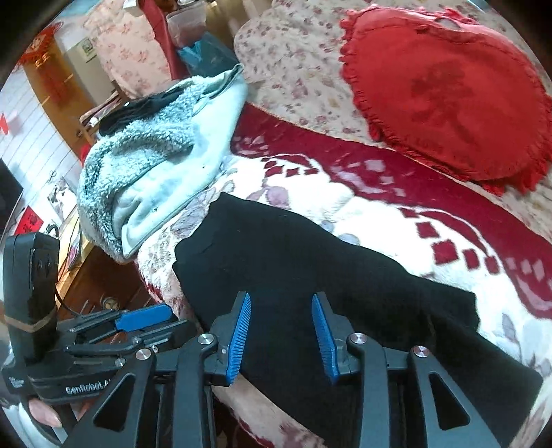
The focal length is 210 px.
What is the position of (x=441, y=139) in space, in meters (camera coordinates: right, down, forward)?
(0.257, -0.165, 0.228)

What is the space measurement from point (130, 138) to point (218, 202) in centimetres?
26.4

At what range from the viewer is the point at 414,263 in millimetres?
165

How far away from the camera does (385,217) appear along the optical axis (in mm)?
201

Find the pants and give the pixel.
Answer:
(310,268)

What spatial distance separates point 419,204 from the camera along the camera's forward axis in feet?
0.653

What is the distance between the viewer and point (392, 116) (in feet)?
0.897

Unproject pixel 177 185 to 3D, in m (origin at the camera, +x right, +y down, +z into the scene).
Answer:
(-0.191, -0.113, 0.364)

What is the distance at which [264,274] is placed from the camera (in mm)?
187

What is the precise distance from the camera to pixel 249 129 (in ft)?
1.387

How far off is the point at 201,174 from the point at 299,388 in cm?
37.0

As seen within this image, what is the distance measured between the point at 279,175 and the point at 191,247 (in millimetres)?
164

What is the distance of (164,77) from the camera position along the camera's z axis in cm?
86.2

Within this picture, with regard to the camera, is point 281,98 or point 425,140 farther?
point 281,98

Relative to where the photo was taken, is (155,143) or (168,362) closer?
(168,362)

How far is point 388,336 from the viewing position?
12.6cm

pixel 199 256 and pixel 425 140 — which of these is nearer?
pixel 199 256

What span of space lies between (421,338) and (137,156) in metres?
0.486
